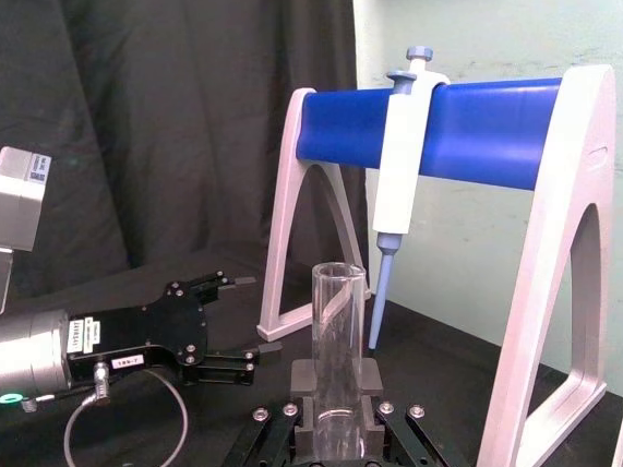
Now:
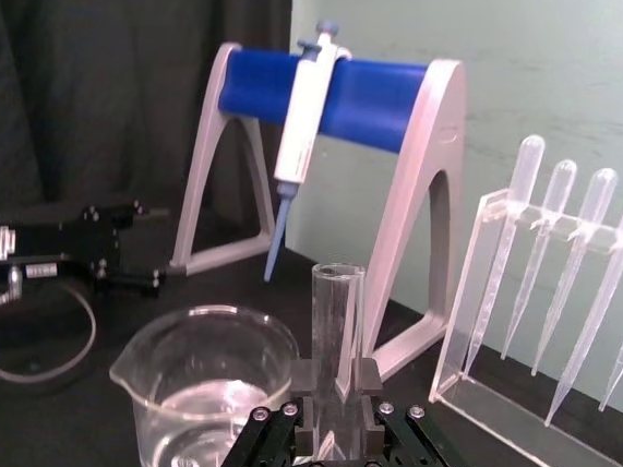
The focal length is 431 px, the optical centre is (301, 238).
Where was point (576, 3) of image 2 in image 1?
out of view
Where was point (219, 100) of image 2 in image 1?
[297, 149]
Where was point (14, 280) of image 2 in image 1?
[101, 378]
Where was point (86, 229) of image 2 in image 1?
[171, 308]
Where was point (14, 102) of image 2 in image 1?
[97, 175]
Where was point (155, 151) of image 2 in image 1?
[231, 205]
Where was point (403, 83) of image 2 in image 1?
[527, 103]
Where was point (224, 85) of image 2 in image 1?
[301, 132]
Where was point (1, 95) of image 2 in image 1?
[85, 170]
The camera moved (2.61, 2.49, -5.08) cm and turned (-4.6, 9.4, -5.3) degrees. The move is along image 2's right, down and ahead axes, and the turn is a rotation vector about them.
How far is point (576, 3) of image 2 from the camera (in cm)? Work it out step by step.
In image 1: out of view, so can't triangulate
Depth ≈ 56.8 cm
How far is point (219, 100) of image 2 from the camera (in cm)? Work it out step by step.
In image 1: (297, 149)
Lens distortion: small
With the camera's turn undone = (297, 149) rotated by (4.6, -9.4, 5.3) degrees = (235, 107)
Disparity in x = 235 - 219 = 16 px
Pixels from centre = 235 - 301 = -66 px
Depth = (focal length · move right - pixels from centre · move ahead) / disparity = (431 · 2.61 - (-66) · (-5.08)) / 16 = (1124.91 - 335.28) / 16 = 789.63 / 16 = 49.4 cm
